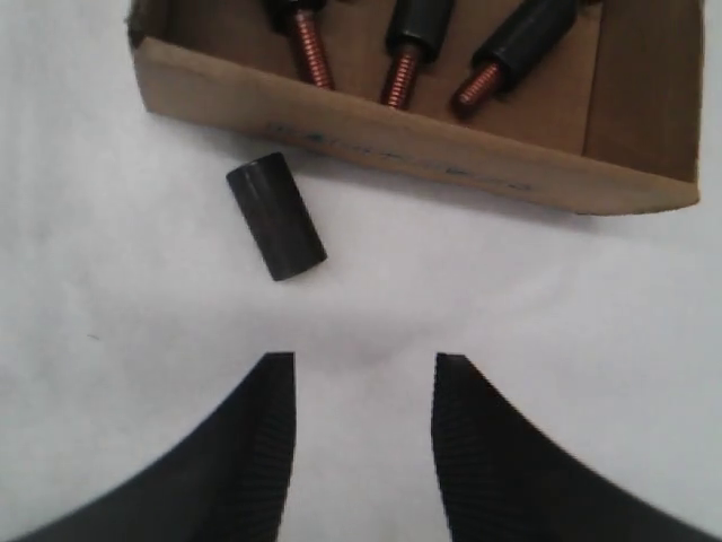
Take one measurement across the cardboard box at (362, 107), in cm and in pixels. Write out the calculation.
True size: about 15.5 cm
Edge pixels: (147, 107), (700, 107)
Size in pixels = 700 - 147 = 553 px
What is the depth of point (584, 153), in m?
0.20
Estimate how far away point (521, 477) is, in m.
0.07
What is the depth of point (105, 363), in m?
0.16
